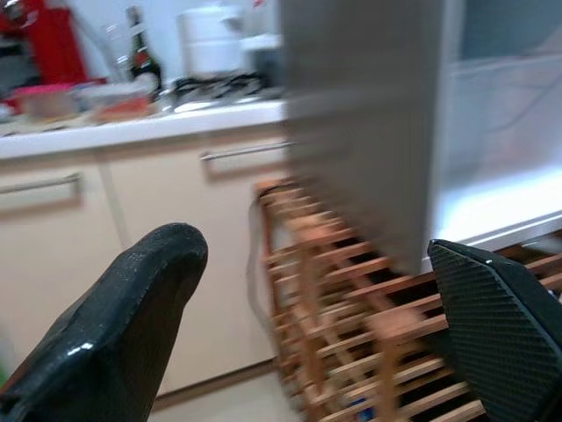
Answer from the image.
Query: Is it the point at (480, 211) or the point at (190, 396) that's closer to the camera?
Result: the point at (480, 211)
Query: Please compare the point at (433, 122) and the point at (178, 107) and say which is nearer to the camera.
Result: the point at (433, 122)
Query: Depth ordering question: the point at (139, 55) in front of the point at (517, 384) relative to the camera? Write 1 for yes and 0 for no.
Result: 0
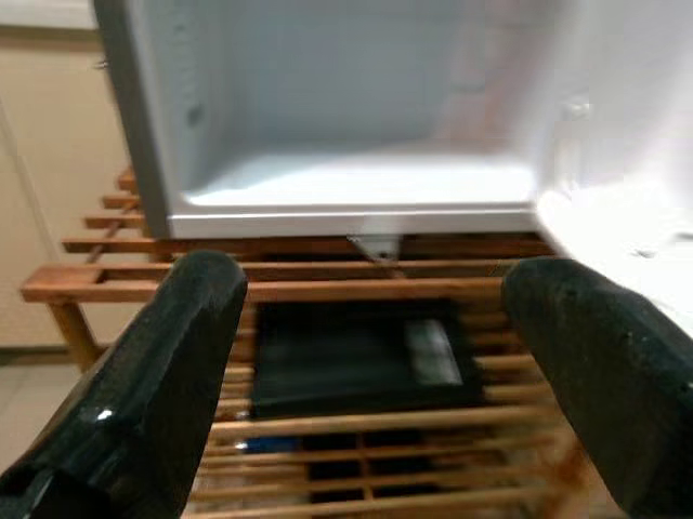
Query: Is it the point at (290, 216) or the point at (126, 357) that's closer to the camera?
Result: the point at (126, 357)
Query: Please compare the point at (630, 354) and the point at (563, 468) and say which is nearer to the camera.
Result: the point at (630, 354)
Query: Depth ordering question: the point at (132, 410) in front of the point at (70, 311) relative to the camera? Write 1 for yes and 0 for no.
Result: 1
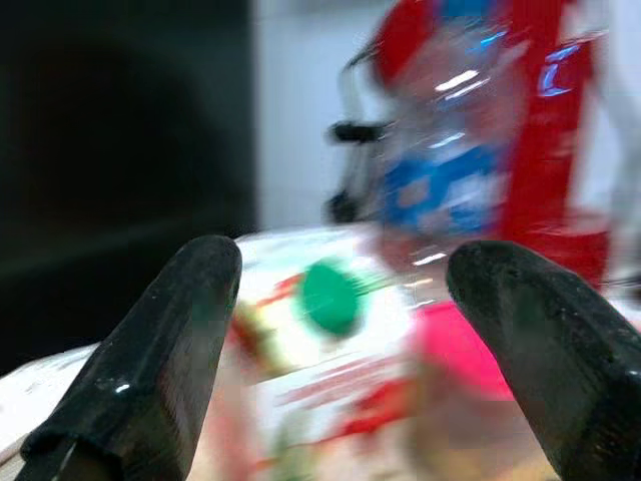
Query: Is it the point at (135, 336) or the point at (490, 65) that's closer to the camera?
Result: the point at (135, 336)
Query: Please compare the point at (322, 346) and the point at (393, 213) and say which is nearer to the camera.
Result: the point at (322, 346)
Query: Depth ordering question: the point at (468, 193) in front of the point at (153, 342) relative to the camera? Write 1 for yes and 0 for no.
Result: 0
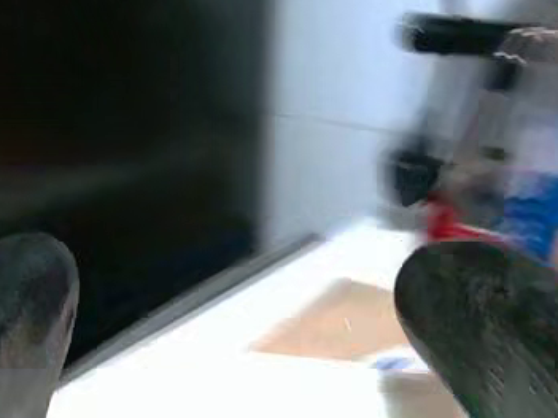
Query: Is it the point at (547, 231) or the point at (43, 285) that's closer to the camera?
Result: the point at (43, 285)
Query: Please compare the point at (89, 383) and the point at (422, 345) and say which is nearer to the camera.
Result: the point at (422, 345)
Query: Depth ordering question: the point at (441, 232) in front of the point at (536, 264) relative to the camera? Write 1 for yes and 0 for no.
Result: 0
